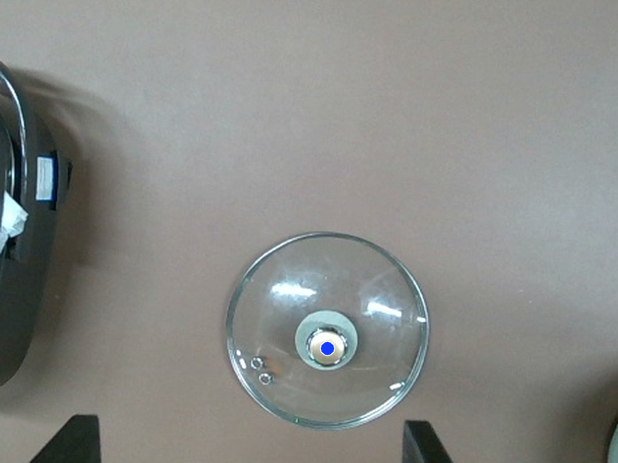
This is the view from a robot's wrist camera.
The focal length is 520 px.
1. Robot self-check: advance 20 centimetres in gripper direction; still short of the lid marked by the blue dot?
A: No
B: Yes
B
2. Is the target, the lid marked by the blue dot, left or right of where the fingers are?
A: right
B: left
A
